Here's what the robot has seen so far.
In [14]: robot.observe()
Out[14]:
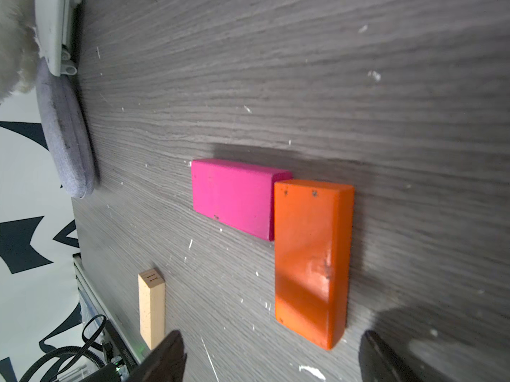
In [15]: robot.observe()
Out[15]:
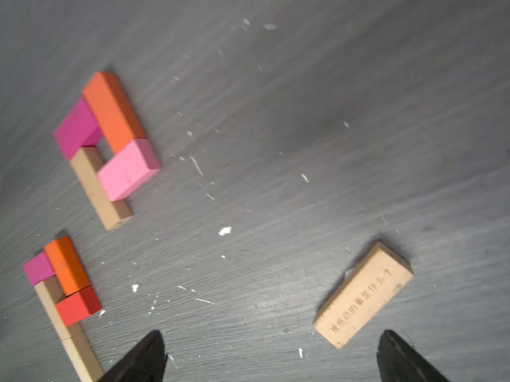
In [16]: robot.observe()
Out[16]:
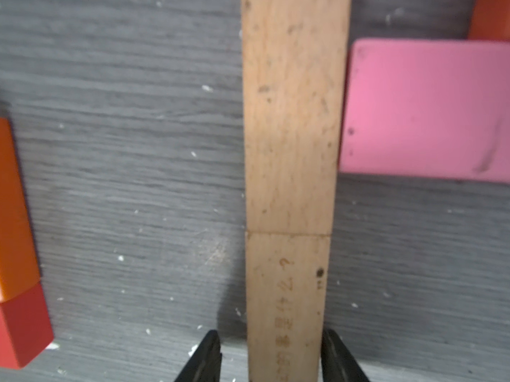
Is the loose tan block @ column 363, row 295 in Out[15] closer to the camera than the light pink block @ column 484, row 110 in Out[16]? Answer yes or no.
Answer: No
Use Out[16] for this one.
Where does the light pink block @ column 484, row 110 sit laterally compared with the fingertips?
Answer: Right by 4.8 cm
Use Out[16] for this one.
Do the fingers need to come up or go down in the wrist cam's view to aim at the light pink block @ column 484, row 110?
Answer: Up
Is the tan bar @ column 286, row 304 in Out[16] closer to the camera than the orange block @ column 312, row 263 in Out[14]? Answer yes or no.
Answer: Yes
